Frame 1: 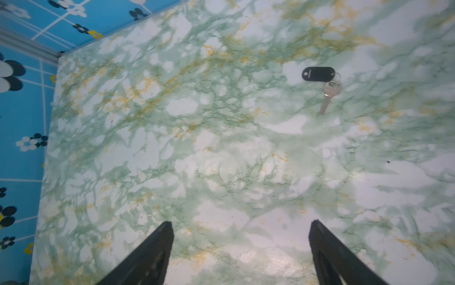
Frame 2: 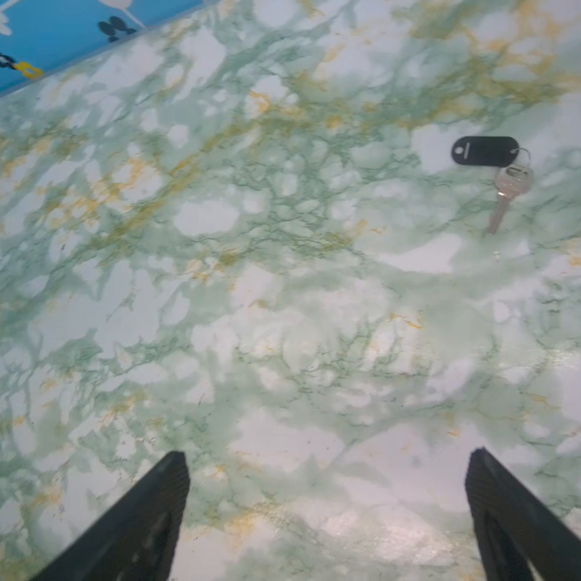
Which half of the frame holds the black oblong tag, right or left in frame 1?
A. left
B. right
B
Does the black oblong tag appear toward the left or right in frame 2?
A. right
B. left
A
